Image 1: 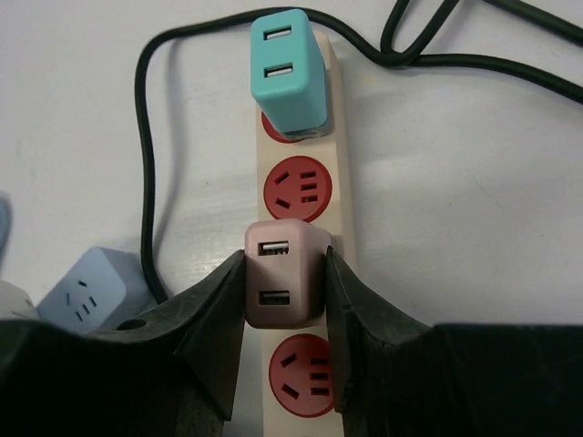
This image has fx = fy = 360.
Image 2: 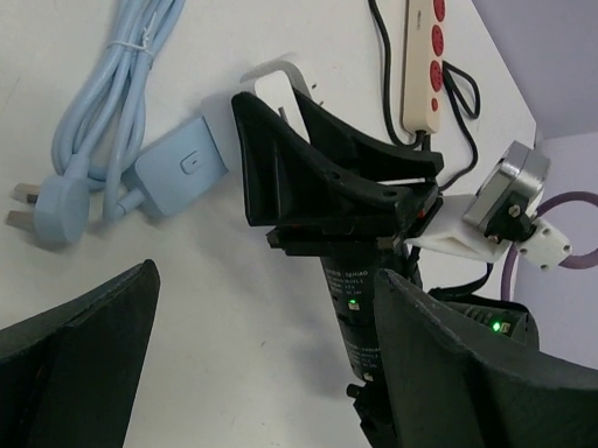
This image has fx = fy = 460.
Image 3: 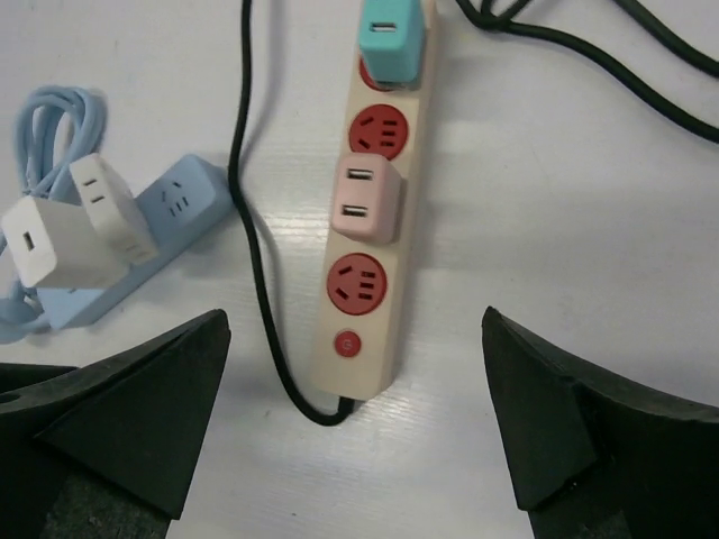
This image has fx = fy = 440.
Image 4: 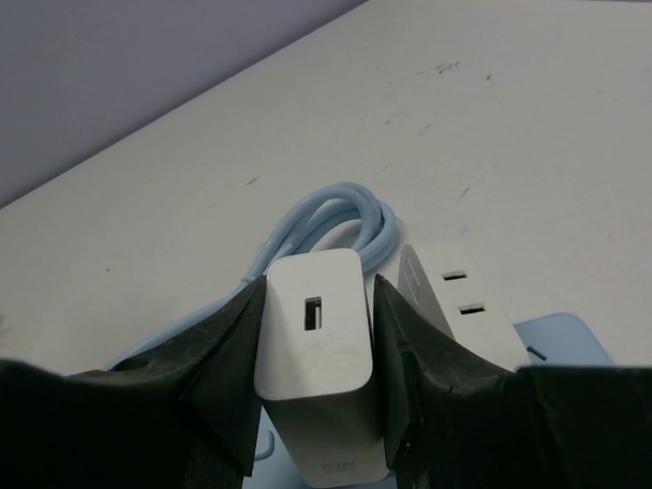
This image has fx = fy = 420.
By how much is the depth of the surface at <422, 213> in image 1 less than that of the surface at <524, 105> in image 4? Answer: 15.7 centimetres
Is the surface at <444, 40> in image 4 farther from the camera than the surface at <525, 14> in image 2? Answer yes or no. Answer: No
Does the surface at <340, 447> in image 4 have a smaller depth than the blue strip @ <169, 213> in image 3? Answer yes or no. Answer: Yes
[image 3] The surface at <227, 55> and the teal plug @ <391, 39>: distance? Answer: 17.6 centimetres
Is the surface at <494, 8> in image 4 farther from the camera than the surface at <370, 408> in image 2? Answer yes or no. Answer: Yes
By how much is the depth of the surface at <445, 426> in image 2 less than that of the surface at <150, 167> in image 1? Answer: 14.7 centimetres
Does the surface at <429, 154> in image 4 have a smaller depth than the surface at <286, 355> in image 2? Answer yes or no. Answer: Yes
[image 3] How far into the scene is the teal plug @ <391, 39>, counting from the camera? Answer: 21.3 centimetres
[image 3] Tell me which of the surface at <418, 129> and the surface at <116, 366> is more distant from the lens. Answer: The surface at <418, 129>
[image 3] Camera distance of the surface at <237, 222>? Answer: 32.0 centimetres
